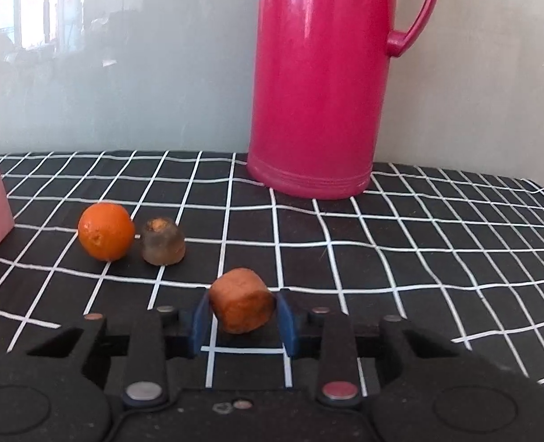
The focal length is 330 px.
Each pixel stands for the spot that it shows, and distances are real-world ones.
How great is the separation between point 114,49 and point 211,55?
0.401ft

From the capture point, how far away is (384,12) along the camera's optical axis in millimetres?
234

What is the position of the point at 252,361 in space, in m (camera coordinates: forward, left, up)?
(0.160, 0.009, -0.072)

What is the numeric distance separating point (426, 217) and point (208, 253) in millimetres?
209

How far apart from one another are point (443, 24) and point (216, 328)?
42.8cm

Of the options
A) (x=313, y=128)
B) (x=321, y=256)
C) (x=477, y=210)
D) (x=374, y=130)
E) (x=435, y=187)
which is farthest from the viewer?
(x=435, y=187)

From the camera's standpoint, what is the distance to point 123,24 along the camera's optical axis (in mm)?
318

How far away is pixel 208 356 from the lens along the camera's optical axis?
0.16m

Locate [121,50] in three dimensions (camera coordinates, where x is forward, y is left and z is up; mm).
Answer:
(335, 180, 208)

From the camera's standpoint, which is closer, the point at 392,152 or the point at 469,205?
the point at 469,205

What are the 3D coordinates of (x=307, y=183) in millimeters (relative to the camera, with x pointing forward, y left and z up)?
(302, -33, 34)

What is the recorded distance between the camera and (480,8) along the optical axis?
0.31 m

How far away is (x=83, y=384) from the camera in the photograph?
52 millimetres

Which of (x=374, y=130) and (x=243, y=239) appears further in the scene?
(x=374, y=130)

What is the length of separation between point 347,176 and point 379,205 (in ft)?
0.14

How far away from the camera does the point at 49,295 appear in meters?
0.17

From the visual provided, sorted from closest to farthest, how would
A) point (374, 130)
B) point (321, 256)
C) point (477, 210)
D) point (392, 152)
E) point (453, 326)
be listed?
point (453, 326)
point (321, 256)
point (374, 130)
point (477, 210)
point (392, 152)

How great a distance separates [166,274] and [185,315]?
4.66 inches

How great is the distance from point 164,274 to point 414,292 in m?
0.17

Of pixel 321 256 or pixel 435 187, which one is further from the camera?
pixel 435 187

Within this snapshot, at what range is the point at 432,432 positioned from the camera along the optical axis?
44mm

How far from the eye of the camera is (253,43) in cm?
34.5

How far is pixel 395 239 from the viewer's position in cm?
26.4
